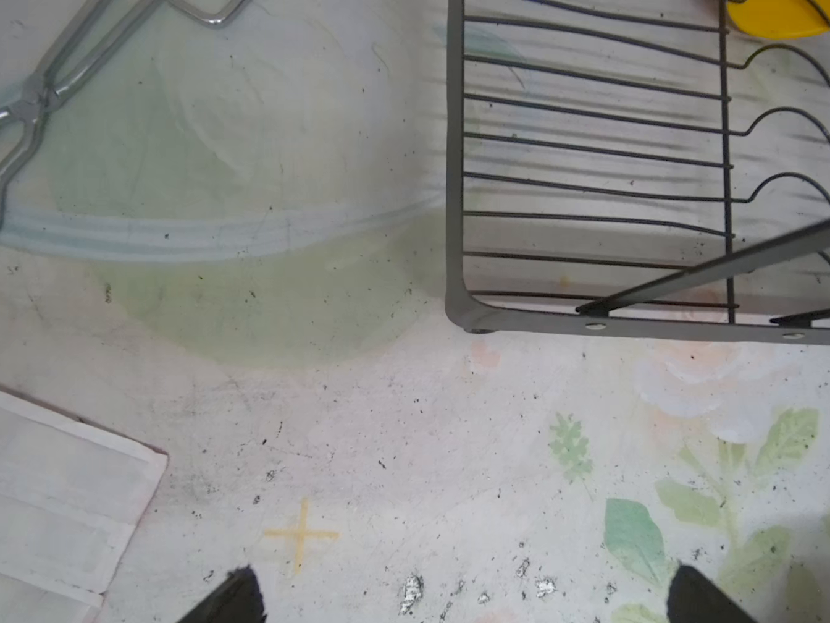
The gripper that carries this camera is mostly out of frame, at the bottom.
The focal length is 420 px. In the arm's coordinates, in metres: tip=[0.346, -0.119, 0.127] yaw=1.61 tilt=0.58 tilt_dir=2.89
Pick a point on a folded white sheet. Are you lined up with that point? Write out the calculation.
Folded white sheet: pixel (5, 513)
Where the gripper would land: (421, 489)
Offset right in the picture ≈ -0.170 m
Offset up in the picture ≈ -0.001 m
Picture right, in the arm's axes = (cos(yaw), sin(yaw)) = (cos(1.61), sin(1.61)) = (-0.039, 0.999)
Picture up, in the arm's axes = (-sin(yaw), cos(yaw)) = (-0.999, -0.039)
Move = offset right * picture right + offset up * picture up = -0.170 * (-0.039, 0.999) + (-0.001) * (-0.999, -0.039) = (0.008, -0.170) m
Goal = tip + move = (0.346, -0.119) + (0.008, -0.170) = (0.354, -0.289) m
Distance to move = sqrt(0.008^2 + (-0.170)^2) = 0.170 m
Lined up (within 0.02 m)? 0.170 >= 0.02, so no
